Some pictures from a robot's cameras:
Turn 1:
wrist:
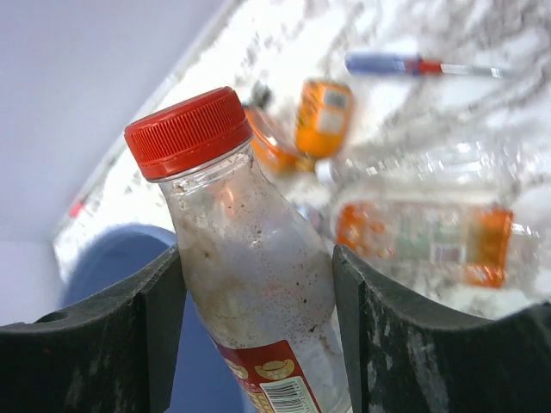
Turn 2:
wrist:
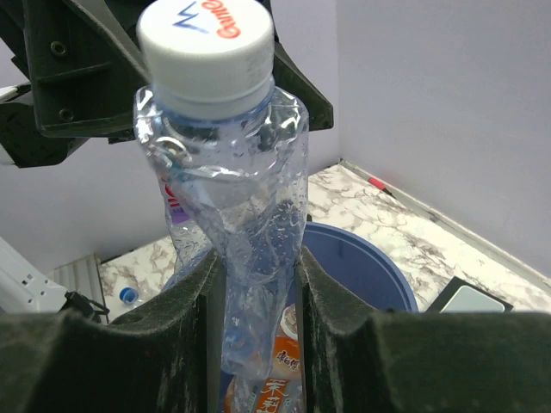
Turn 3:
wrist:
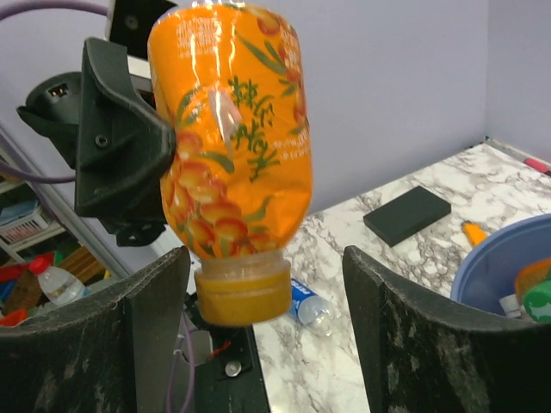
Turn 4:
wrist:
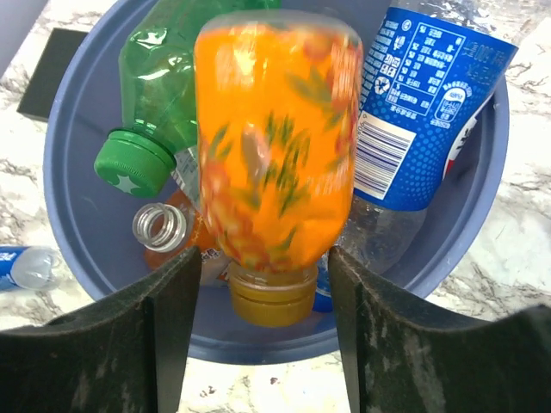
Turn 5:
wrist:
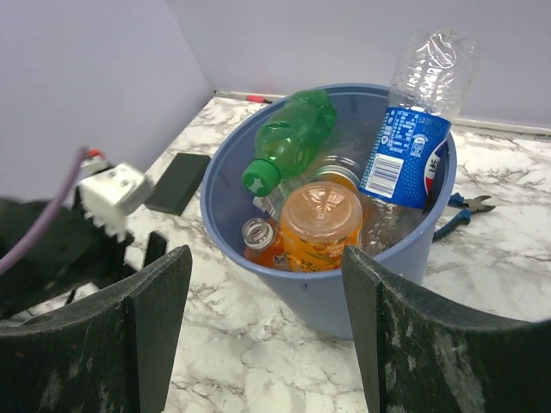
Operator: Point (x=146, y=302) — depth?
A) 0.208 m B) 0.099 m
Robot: B) 0.099 m
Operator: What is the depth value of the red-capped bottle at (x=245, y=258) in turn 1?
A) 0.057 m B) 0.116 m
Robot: B) 0.116 m
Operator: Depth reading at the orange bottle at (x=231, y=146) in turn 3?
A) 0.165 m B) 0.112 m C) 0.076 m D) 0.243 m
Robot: B) 0.112 m
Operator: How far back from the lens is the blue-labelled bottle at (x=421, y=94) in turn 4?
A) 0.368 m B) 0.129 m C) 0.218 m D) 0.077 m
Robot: B) 0.129 m
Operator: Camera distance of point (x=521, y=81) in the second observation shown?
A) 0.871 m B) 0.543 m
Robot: B) 0.543 m
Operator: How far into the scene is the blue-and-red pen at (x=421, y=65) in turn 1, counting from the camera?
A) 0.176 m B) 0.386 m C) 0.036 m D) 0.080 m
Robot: B) 0.386 m
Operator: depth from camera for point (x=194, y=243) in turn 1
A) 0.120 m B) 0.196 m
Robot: A) 0.120 m
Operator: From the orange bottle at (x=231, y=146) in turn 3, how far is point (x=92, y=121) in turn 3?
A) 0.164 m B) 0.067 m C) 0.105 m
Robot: C) 0.105 m
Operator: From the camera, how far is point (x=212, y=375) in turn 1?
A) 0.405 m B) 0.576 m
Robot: A) 0.405 m
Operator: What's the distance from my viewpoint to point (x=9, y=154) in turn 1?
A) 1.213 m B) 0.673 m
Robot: B) 0.673 m
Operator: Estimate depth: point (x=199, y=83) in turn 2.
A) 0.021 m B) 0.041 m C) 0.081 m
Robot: C) 0.081 m
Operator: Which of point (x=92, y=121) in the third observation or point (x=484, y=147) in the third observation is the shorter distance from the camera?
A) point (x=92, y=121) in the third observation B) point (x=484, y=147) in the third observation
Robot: A) point (x=92, y=121) in the third observation
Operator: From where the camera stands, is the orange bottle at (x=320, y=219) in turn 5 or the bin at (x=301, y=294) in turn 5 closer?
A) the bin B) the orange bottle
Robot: B) the orange bottle
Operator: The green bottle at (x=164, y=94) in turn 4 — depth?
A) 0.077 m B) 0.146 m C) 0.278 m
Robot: B) 0.146 m
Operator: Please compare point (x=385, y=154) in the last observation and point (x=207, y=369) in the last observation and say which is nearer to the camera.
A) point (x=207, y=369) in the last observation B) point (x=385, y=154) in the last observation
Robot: B) point (x=385, y=154) in the last observation
